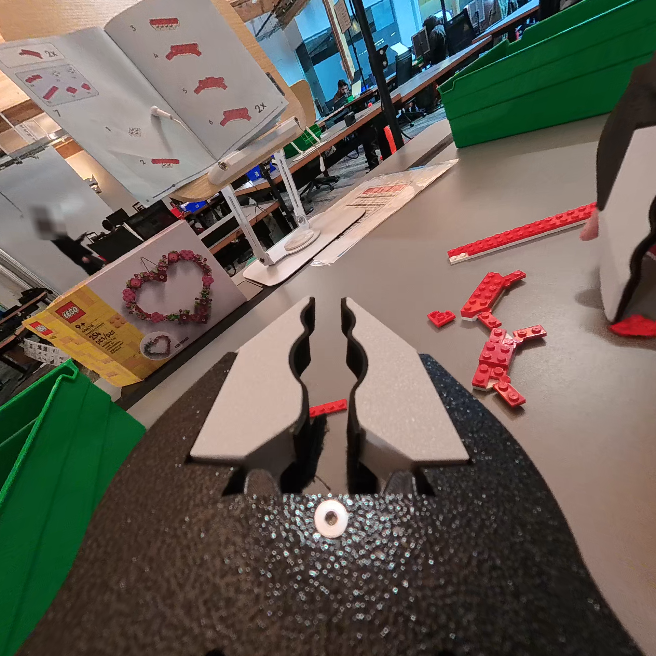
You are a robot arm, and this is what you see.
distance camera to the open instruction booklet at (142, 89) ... 0.32 meters.
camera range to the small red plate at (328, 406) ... 0.21 meters.
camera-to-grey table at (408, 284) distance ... 0.28 meters.
